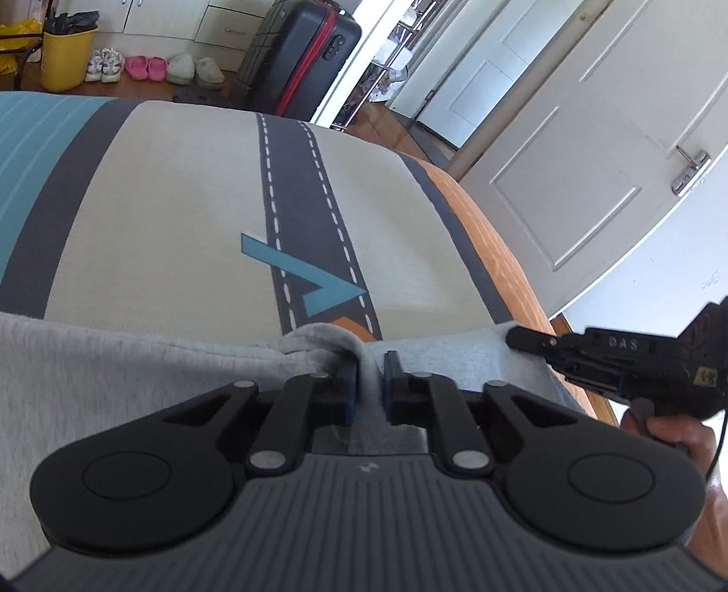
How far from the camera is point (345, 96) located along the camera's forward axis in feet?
3.416

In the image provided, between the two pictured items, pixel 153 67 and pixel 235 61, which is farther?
pixel 235 61

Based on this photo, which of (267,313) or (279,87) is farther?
(279,87)

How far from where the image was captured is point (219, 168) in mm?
232

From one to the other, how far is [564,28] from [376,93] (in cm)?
128.9

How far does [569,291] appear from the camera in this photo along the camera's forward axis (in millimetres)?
1177

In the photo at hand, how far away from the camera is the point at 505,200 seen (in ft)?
4.676

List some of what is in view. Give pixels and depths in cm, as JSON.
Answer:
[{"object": "bed", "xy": [186, 187], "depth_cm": 20.3}]

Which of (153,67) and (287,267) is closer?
(287,267)

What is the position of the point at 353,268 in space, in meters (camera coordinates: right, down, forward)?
(-0.007, -0.019, 0.237)

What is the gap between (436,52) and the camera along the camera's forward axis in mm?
1902

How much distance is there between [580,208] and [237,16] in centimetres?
167.6

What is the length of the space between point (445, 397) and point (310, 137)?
0.320 metres

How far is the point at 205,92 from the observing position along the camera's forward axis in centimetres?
108.6

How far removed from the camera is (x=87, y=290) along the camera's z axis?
5.05 inches

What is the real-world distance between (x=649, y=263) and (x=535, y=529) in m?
1.403

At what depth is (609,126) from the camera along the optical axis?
0.988 metres

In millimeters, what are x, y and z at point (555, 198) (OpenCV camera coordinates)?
(785, -392, 1223)
